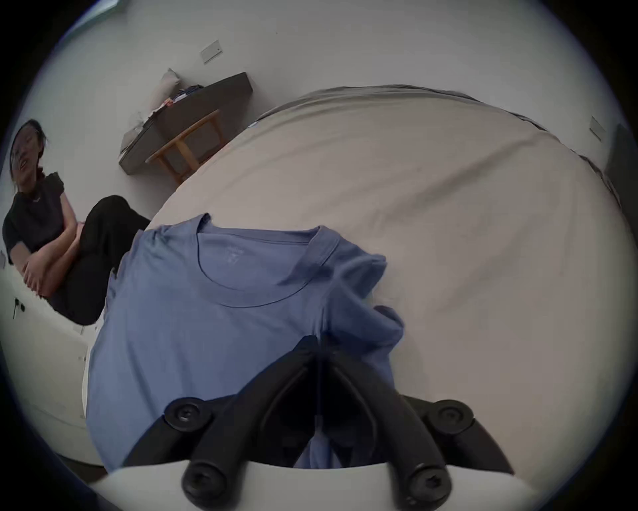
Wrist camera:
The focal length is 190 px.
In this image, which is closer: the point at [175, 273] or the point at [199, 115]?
the point at [175, 273]
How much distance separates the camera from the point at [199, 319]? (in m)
approximately 0.169 metres
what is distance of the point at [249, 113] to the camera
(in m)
approximately 0.876 metres
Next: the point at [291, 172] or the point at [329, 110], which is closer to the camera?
the point at [291, 172]
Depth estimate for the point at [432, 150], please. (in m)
approximately 0.180 metres
